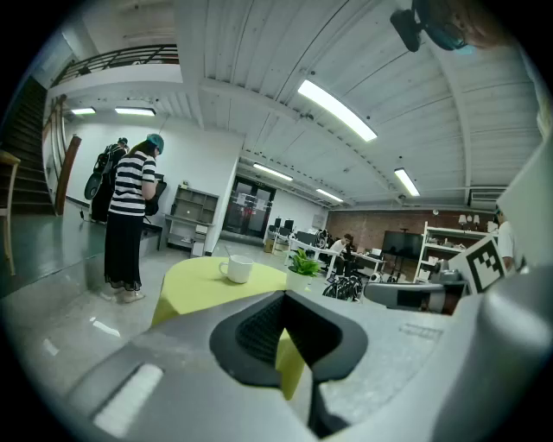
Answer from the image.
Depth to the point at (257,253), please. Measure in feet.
12.7 ft.
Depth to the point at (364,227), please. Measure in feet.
14.1 ft.
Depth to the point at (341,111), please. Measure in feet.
3.9 ft.
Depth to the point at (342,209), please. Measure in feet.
16.5 ft.
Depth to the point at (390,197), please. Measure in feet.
11.2 ft.
